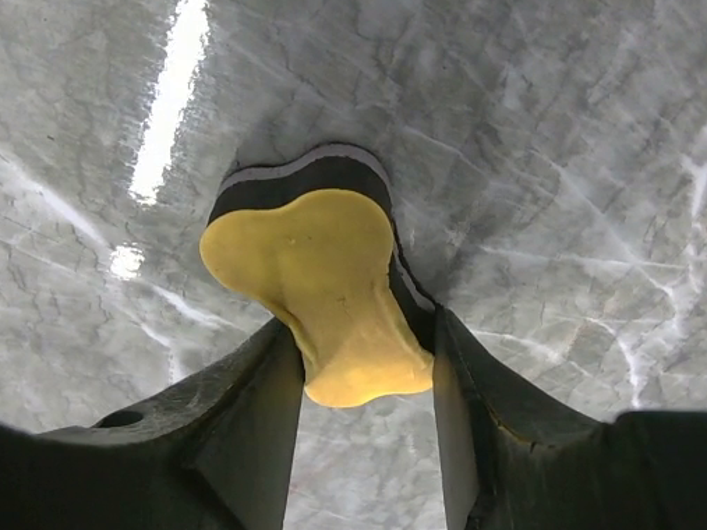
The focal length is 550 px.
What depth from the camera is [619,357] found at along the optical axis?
17.1cm

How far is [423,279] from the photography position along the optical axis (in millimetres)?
143

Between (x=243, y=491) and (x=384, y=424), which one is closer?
(x=243, y=491)

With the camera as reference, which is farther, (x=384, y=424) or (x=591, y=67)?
(x=384, y=424)

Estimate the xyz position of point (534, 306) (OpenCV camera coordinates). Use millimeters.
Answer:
(51, 12, 152)

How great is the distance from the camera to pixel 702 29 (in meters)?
0.097

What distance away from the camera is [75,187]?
121 mm

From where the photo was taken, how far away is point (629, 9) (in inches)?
3.71

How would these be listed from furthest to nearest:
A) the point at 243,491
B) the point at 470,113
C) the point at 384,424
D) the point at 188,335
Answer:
the point at 384,424
the point at 188,335
the point at 470,113
the point at 243,491

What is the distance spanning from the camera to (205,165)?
0.385 feet

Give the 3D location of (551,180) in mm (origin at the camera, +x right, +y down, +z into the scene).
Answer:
(45, -19, 121)

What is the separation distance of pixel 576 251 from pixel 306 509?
17.5 centimetres

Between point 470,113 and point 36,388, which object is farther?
point 36,388

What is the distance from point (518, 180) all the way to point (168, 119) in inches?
2.96

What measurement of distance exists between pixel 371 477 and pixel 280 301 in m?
0.135

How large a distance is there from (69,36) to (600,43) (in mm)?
96

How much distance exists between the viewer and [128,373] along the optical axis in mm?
170

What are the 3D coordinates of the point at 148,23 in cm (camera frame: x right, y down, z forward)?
(-3.6, -4.2, 9.6)

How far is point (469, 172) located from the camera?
11.9cm

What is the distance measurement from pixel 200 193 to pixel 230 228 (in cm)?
2.0

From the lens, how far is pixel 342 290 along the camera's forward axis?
118mm

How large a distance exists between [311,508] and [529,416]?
0.647ft

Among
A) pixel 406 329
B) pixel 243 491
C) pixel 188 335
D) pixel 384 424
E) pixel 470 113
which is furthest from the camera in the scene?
pixel 384 424
